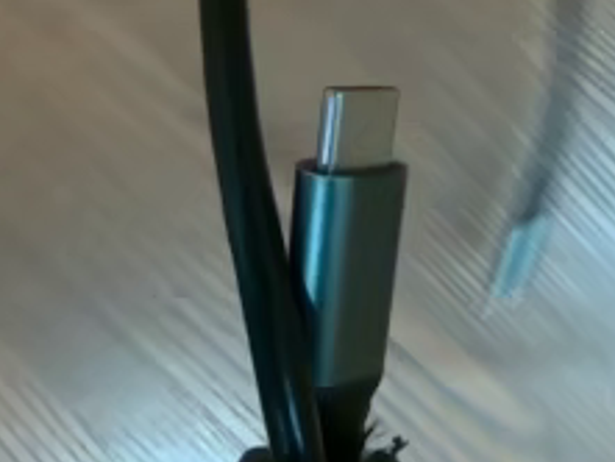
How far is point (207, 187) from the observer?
1.077 feet

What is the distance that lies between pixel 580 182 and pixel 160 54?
0.155m

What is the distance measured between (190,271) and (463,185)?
103mm

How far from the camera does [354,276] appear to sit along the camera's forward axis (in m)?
0.091

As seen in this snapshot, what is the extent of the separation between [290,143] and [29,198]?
0.102m

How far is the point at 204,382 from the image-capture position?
33.6 centimetres

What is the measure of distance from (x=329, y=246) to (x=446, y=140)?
0.745 ft

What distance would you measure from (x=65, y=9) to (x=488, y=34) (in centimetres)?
15.4

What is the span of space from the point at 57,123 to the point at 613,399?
0.221 meters

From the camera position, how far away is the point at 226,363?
33.4 centimetres

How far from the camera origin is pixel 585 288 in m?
0.307

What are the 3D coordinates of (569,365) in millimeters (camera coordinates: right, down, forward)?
(90, 46, 311)

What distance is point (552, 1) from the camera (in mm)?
299

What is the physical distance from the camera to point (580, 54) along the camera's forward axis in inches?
11.77

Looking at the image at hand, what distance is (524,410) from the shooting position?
0.316 metres

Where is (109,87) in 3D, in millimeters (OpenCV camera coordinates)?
(-72, -53, 331)

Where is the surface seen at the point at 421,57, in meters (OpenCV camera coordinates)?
(0.040, -0.060, 0.309)

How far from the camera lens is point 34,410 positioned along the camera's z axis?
1.149ft
